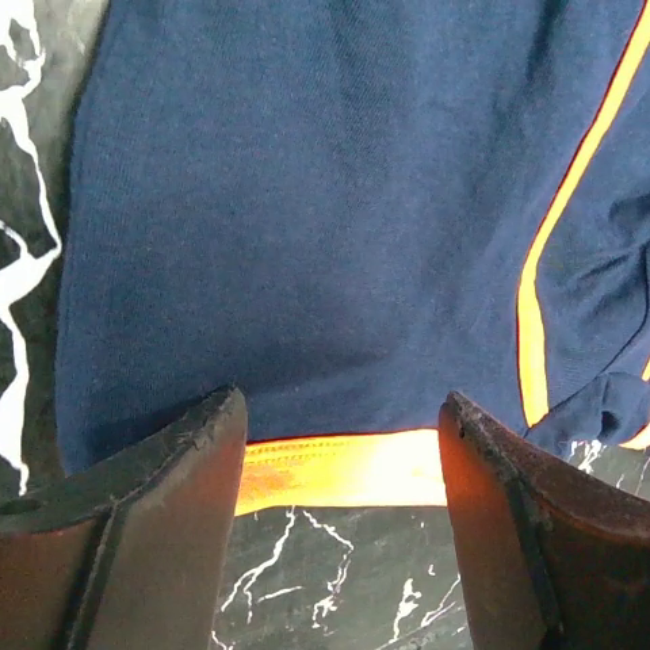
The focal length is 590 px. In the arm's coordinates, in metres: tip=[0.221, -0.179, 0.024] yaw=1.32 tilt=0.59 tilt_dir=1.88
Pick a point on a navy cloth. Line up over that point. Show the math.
Navy cloth: at (322, 152)
Going straight down, the gripper lands at: (317, 376)
Error right in the image ≈ 0.002 m
Error up in the image ≈ 0.060 m
Image right, in the arm's axes = (cos(yaw), sin(yaw)) = (cos(1.32), sin(1.32)) = (0.248, 0.969)
Image up, in the arm's axes = (-sin(yaw), cos(yaw)) = (-0.969, 0.248)
Move = error right · image right + error up · image up = 0.002 · (0.248, 0.969) + 0.060 · (-0.969, 0.248) = (-0.058, 0.017) m
Target = tip + move = (0.221, -0.179) + (-0.058, 0.017) = (0.163, -0.162) m
Length of the move = √((-0.058)² + 0.017²) = 0.060 m
Lined up before moving (within 0.02 m)? 0.060 ≥ 0.02, so no
